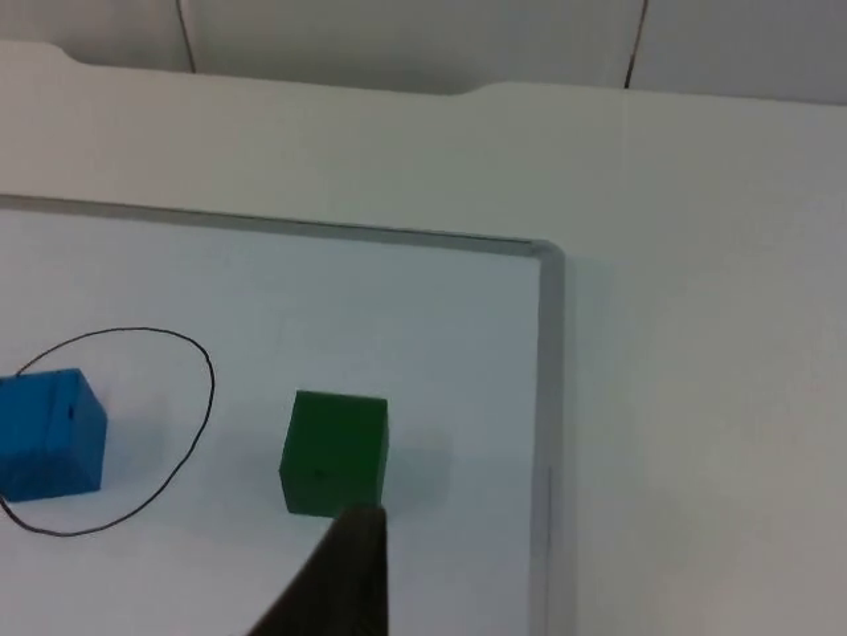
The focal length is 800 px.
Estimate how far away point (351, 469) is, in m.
0.404
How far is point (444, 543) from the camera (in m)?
0.432
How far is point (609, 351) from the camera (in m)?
0.516
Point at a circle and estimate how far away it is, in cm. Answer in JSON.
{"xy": [205, 384], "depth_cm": 49.6}
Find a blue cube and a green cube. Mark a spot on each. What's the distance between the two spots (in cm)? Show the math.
Blue cube: at (52, 432), depth ≈ 41.4 cm
Green cube: at (334, 452), depth ≈ 40.9 cm
Difference across the image ≈ 14.4 cm
Depth difference = 41.4 − 40.9 = 0.5 cm
Total distance = √(difference across the image² + depth difference²) = √(14.4² + 0.5²) = 14.4 cm
